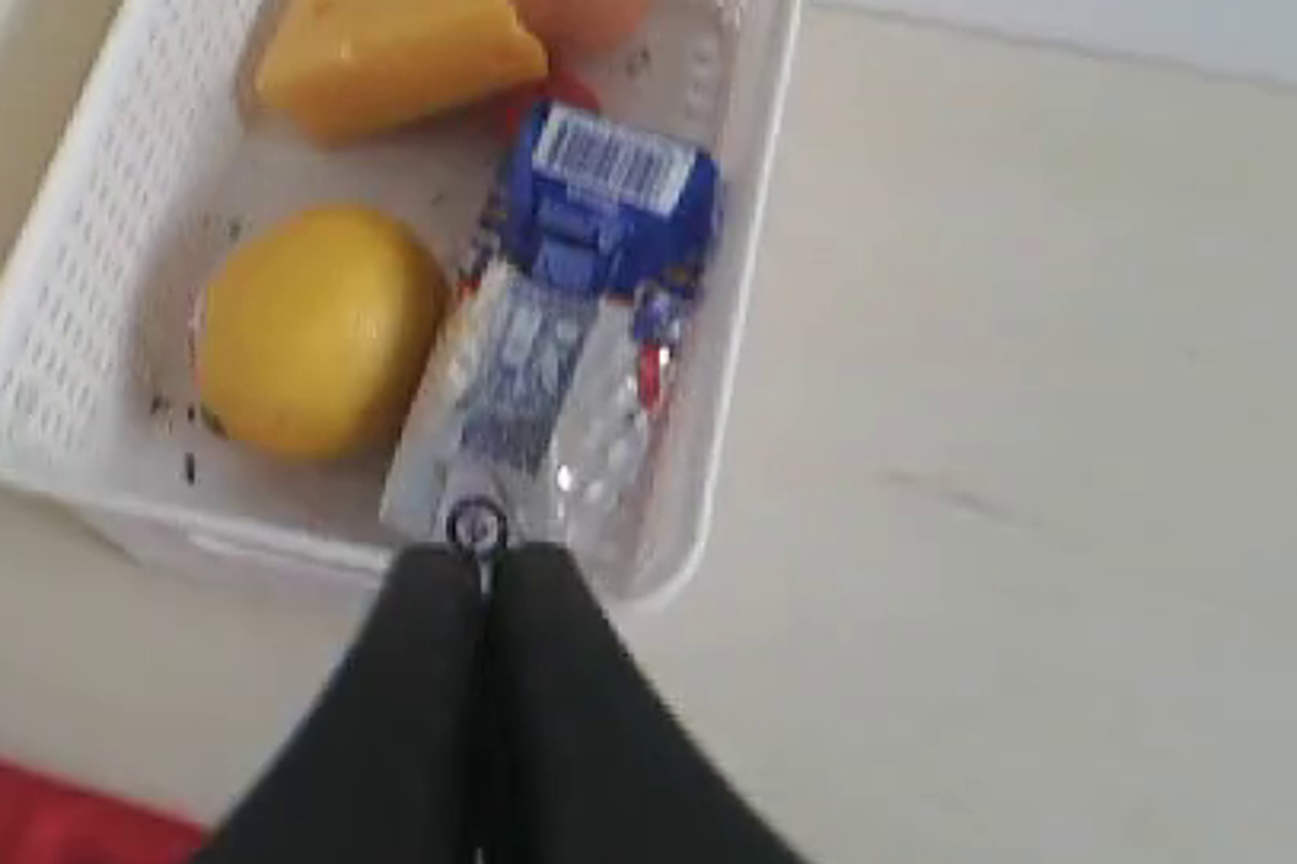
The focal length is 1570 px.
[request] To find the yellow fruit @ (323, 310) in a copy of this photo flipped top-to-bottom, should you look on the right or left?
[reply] Left
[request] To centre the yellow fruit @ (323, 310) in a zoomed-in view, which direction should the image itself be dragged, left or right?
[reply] Right
